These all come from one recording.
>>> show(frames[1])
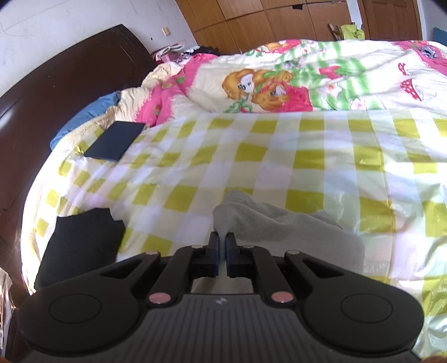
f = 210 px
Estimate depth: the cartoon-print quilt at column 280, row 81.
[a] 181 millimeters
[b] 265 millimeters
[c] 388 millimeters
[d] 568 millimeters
[d]

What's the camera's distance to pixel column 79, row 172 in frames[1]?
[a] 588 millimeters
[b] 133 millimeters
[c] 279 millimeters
[a]

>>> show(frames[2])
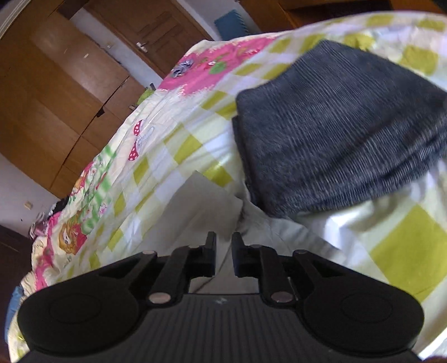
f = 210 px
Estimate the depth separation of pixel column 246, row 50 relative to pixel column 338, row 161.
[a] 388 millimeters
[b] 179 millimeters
[a]

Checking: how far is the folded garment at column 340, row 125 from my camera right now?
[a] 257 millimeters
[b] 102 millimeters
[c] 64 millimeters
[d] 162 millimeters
[d]

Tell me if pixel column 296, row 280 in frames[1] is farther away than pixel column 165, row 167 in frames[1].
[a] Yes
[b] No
[b]

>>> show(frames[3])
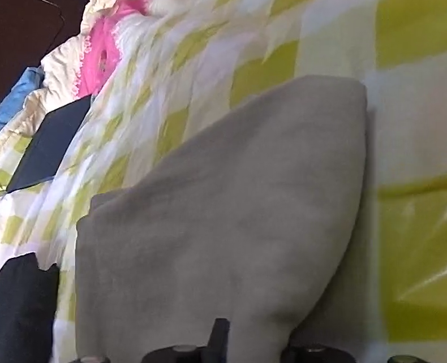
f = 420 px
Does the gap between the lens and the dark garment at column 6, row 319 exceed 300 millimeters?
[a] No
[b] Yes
[b]

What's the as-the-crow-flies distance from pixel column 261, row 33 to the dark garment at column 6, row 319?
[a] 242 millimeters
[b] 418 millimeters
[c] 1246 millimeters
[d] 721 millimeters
[b]

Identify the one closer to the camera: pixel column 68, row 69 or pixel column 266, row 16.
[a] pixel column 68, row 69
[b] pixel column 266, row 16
[b]

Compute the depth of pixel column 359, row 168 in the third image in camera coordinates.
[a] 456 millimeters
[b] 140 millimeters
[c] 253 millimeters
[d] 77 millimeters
[b]

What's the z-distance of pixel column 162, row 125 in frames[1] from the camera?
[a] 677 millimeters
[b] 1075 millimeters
[a]

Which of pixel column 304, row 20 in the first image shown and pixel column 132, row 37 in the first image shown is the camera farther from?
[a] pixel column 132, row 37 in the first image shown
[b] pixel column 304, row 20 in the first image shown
[b]

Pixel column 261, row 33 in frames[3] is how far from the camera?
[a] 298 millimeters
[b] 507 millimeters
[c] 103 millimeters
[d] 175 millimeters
[a]

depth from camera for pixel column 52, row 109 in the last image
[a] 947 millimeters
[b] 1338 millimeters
[a]

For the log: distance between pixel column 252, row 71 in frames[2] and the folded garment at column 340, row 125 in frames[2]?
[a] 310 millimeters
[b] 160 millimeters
[a]

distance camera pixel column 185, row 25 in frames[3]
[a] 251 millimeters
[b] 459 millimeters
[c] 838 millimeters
[b]

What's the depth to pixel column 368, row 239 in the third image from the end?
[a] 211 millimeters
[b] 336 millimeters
[a]

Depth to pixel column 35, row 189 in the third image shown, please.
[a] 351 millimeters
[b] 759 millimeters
[b]

